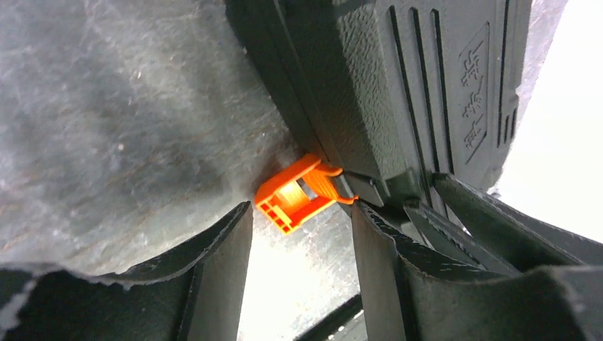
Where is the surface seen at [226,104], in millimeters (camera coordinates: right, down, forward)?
(-35, -30, 136)

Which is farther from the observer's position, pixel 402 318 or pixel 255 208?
pixel 255 208

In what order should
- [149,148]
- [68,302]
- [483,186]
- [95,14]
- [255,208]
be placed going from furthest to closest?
[483,186] > [255,208] > [149,148] > [95,14] > [68,302]

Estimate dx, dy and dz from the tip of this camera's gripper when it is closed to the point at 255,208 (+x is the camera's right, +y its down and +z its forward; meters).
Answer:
(-0.026, 0.002, 0.021)

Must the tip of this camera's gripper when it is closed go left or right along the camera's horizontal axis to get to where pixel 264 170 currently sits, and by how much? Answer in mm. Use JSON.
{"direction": "left", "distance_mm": 21}

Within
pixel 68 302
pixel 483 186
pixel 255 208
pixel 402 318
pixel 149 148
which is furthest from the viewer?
pixel 483 186

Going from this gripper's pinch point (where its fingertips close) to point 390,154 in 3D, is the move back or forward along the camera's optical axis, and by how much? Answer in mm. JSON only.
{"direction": "back", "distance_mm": 25}

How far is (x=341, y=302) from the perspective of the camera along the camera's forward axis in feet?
0.951

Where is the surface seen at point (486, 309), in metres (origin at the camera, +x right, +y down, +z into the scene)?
(0.025, 0.019, 0.042)

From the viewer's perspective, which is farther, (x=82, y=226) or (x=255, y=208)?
(x=255, y=208)

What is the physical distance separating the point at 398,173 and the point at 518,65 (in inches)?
4.93

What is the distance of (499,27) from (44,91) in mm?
188

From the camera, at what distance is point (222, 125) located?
13.8cm

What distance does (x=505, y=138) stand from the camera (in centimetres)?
22.6

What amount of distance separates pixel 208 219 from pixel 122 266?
0.040 m

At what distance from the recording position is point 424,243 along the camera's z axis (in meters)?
0.166

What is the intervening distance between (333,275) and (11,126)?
0.227m

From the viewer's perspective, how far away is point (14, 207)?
9.7 centimetres

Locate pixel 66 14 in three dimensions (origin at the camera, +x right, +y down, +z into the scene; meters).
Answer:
(-0.071, -0.046, 0.090)

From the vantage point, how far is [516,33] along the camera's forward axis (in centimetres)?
16.6

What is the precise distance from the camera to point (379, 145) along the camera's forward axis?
4.68 inches

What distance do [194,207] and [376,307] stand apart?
93 millimetres

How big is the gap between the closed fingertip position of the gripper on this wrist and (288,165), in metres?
0.036

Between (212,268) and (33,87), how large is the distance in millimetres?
77

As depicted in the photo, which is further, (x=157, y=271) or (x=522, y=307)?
(x=157, y=271)

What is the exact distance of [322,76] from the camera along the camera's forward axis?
0.341 feet

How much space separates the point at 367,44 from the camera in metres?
0.091
